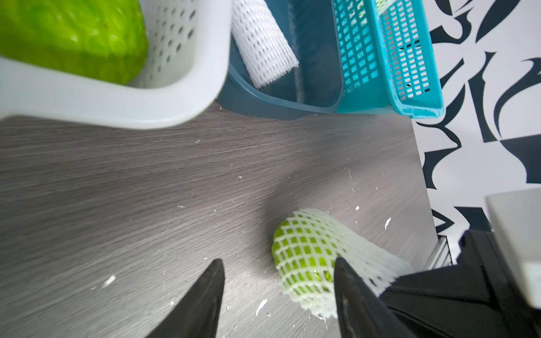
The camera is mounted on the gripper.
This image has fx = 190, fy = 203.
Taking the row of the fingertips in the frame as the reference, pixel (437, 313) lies below it.
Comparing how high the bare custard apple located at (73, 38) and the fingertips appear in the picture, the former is higher.
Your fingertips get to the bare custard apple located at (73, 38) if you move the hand 94 mm left, 97 mm up and 41 mm forward.
